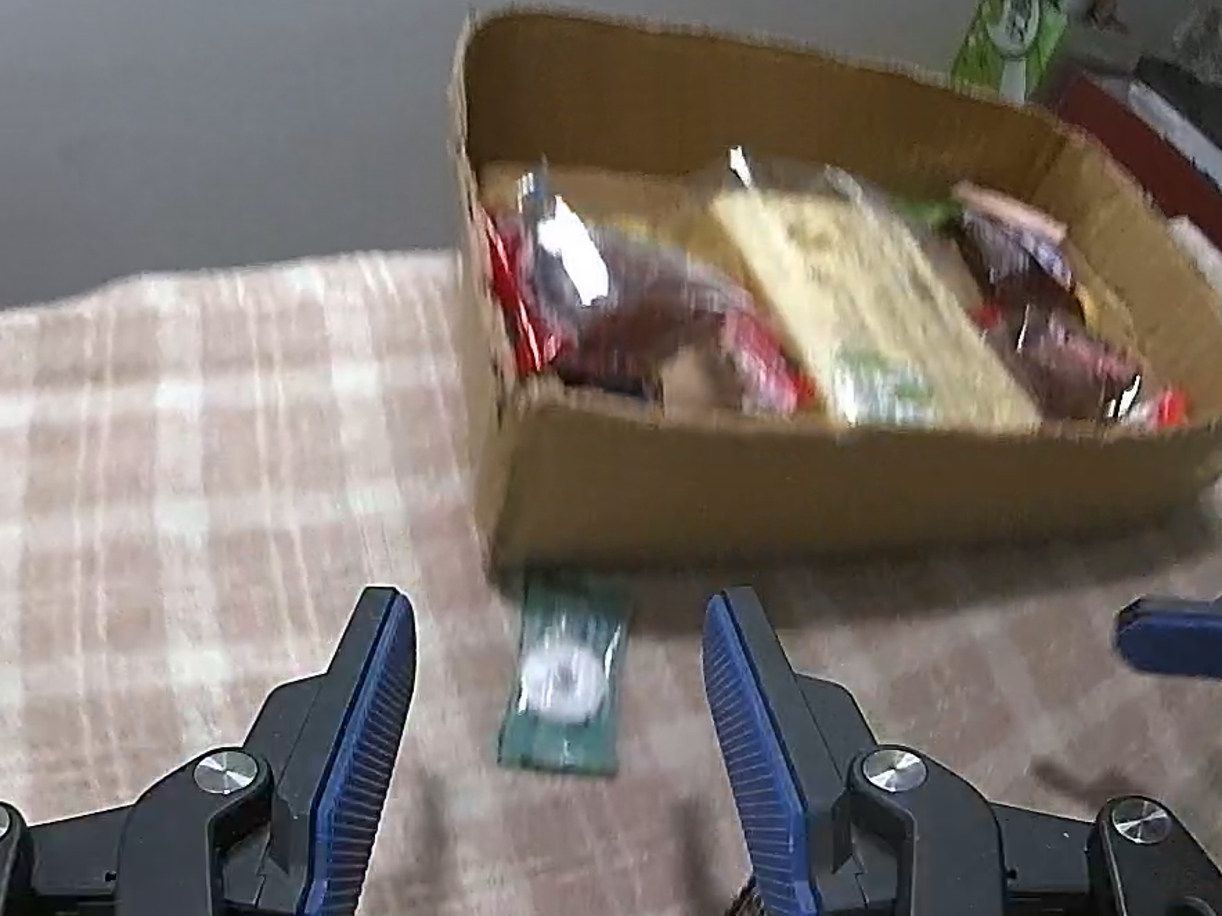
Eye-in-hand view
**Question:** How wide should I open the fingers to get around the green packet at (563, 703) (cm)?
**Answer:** 2.2 centimetres

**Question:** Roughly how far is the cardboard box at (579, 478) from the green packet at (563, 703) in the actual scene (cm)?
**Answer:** 5.1 centimetres

